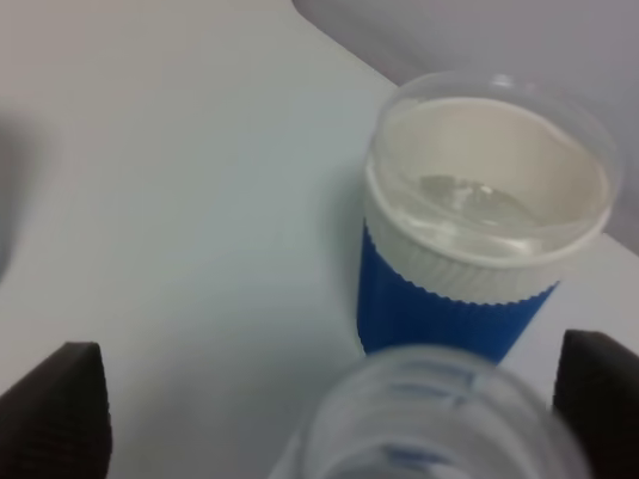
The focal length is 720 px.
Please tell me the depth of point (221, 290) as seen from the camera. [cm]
About 31.4 centimeters

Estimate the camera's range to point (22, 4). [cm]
About 47.0 centimeters

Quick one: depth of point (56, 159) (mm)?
About 365 millimeters

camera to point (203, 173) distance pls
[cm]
About 36.9 centimeters

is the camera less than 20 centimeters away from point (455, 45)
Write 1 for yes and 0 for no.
0

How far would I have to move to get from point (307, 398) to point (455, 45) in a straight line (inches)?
About 9.4 inches

